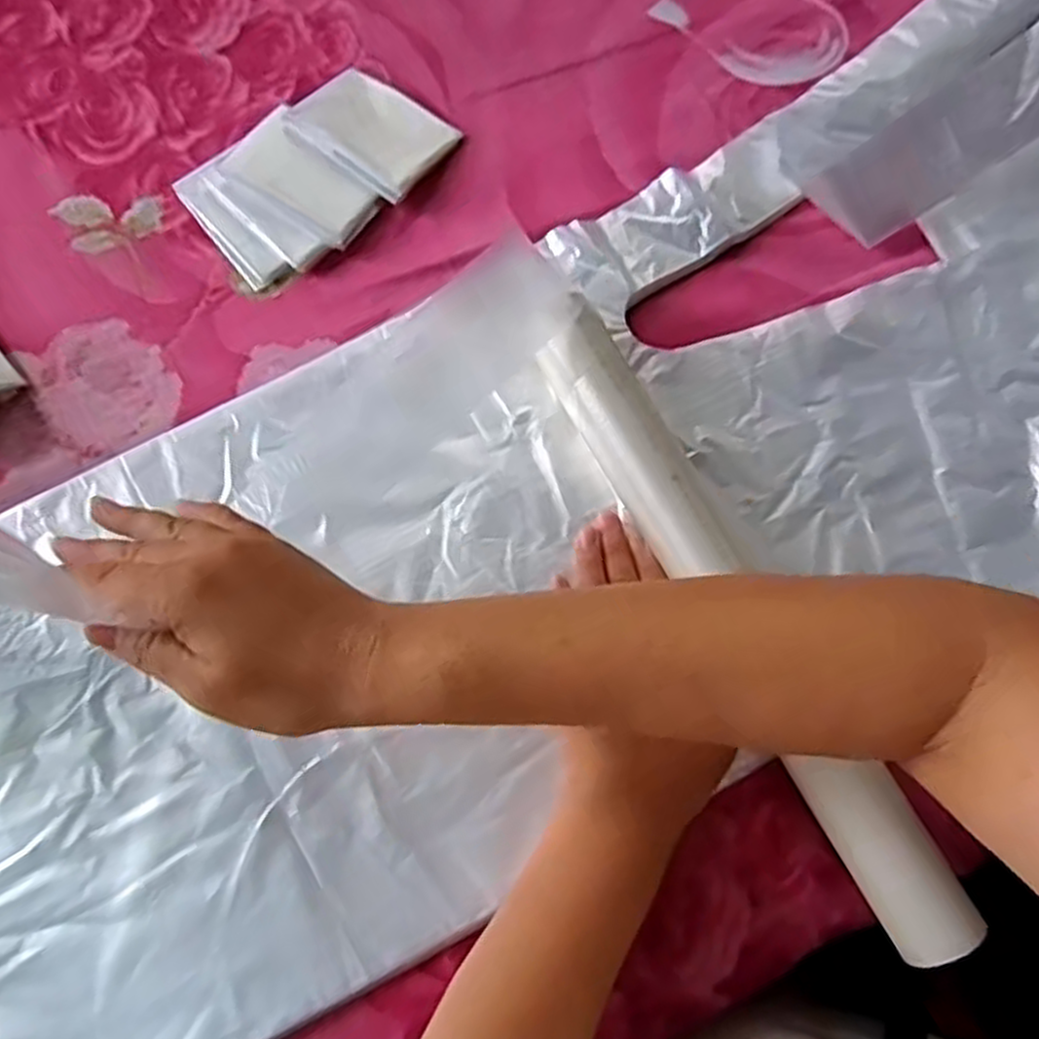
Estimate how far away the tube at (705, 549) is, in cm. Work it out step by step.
Edge pixels: (560, 327), (956, 961)
Real size ≈ 36.3 cm
Apparent size = √((956 − 560)² + (961 − 327)²) = 748 px
Focal length ≈ 760 px
Distance = focal length × real size ÷ apparent size = 760 × 36.3 ÷ 748 = 36.9 cm
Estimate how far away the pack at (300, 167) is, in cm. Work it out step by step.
Edge pixels: (221, 256), (424, 106)
Real size ≈ 15.0 cm
Apparent size = √((424 − 221)² + (256 − 106)²) = 252 px
Distance = focal length × real size ÷ apparent size = 760 × 15.0 ÷ 252 = 45.2 cm
